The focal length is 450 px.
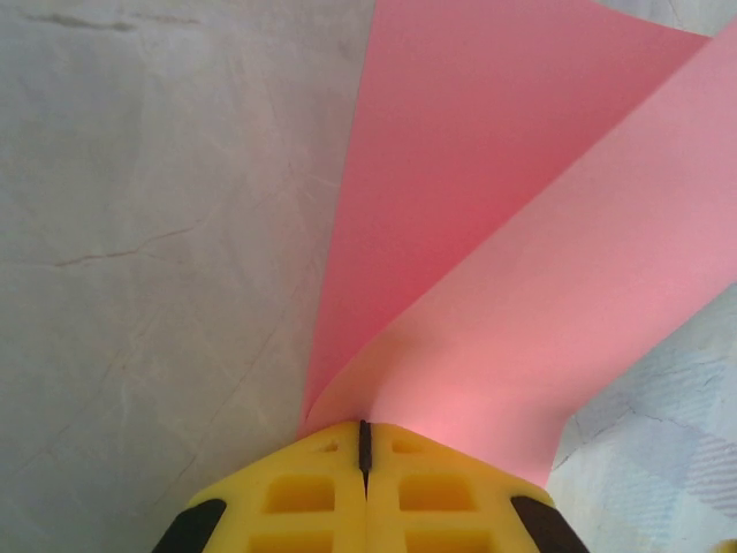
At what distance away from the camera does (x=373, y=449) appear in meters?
0.076

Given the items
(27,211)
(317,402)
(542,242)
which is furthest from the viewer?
(542,242)

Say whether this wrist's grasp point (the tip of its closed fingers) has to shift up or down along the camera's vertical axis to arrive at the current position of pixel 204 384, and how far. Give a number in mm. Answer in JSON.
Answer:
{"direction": "up", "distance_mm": 18}

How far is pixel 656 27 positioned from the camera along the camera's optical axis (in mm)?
115

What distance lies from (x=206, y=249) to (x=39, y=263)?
0.020 meters

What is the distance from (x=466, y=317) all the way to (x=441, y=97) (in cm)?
4.6

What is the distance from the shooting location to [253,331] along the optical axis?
74 millimetres

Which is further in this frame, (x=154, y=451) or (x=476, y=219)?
(x=476, y=219)

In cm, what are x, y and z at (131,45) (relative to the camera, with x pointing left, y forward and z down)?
(2.8, 5.4, -2.8)

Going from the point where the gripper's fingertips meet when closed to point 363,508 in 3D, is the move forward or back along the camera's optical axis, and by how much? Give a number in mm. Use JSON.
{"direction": "back", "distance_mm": 33}

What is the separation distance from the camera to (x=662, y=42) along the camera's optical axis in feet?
0.375

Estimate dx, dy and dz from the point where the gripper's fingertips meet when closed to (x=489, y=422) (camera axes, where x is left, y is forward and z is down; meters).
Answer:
(-0.033, 0.025, 0.003)

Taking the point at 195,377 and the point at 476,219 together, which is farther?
the point at 476,219

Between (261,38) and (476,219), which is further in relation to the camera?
(476,219)

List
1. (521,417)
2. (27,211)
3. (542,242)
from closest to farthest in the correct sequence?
(27,211) < (542,242) < (521,417)

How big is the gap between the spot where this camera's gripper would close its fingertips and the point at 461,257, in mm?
44

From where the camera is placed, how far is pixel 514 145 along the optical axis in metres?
0.093

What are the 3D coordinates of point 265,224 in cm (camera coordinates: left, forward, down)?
(1.5, 7.0, -0.8)

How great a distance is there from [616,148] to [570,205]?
0.020 m

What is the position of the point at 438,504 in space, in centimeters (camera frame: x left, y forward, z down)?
(-1.2, 7.1, 3.6)

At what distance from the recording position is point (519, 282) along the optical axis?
0.106 metres

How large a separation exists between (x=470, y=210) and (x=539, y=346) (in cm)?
4.9

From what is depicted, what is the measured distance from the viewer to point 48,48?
5.0 centimetres

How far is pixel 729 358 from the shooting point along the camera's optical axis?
0.253 m

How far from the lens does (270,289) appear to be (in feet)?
0.241

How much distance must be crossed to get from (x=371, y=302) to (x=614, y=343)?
0.339ft
